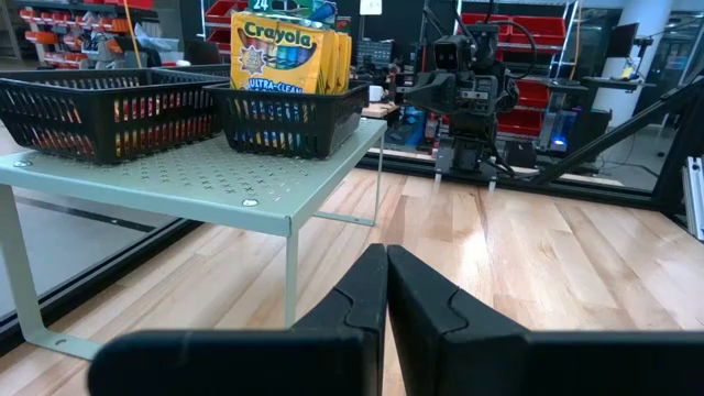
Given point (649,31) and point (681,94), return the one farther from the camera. Point (649,31).
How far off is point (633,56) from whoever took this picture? 3.335m.
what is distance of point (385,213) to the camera 0.572m.
